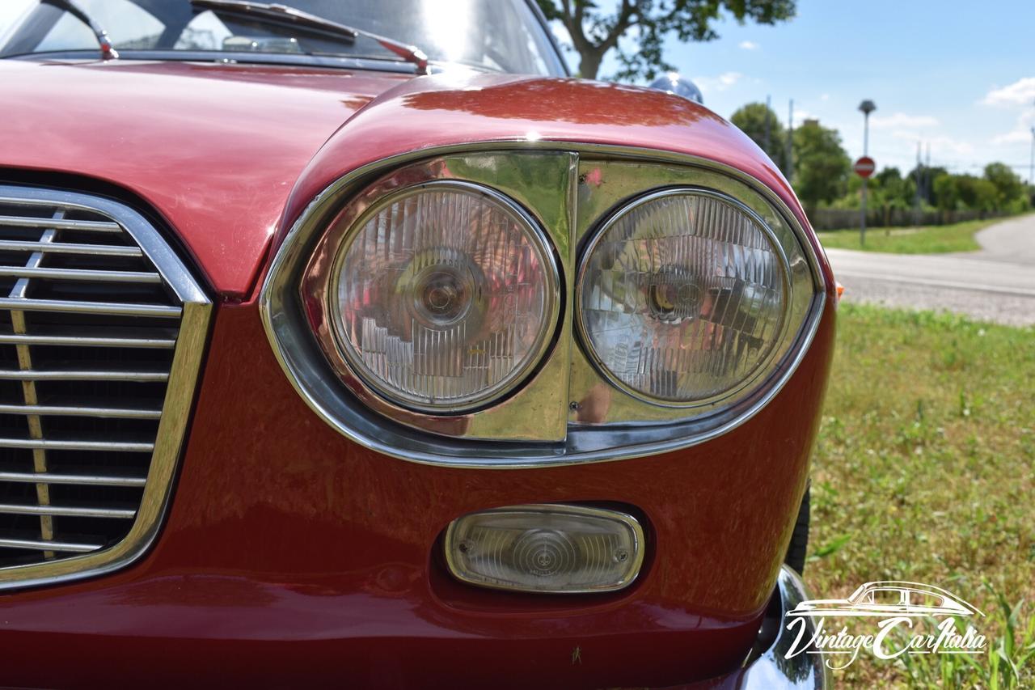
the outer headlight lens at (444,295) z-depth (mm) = 756
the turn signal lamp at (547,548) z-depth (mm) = 767
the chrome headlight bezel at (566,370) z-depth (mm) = 752
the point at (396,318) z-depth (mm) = 755
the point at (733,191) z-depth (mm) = 760
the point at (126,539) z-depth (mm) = 756
